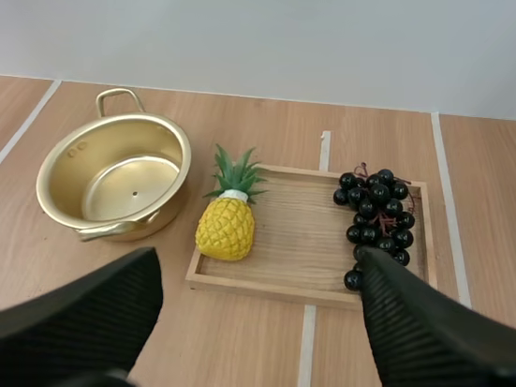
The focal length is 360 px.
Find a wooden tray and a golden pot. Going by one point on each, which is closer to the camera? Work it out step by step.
Wooden tray: at (298, 260), depth ≈ 40.7 cm
Golden pot: at (110, 180), depth ≈ 46.7 cm
Comparison: 40.7 < 46.7
Closer to the camera: wooden tray
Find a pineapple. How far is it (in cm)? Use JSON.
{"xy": [226, 227], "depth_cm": 36.8}
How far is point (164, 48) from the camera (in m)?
0.523
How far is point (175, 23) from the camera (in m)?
0.487
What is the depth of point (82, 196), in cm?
44.4
